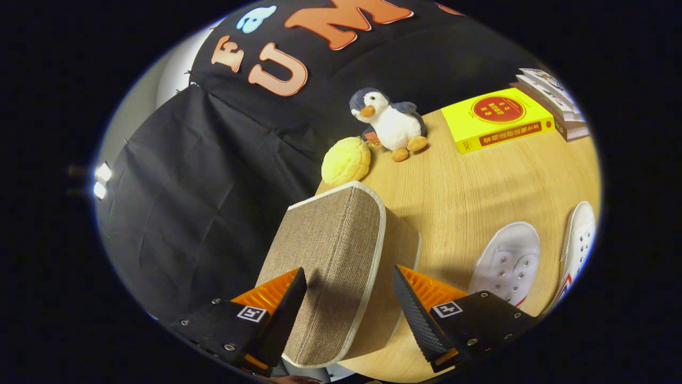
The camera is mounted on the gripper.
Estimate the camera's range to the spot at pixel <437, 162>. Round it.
Around 35 centimetres
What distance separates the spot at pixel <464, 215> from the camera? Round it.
Around 24 centimetres
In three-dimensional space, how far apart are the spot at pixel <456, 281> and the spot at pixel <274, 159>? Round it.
Around 118 centimetres
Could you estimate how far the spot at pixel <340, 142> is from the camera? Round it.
Around 58 centimetres
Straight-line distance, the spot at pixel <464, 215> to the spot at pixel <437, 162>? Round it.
Around 17 centimetres
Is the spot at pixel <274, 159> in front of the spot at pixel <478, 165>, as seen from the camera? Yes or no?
No
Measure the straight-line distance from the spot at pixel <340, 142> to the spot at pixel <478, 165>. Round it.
Around 44 centimetres
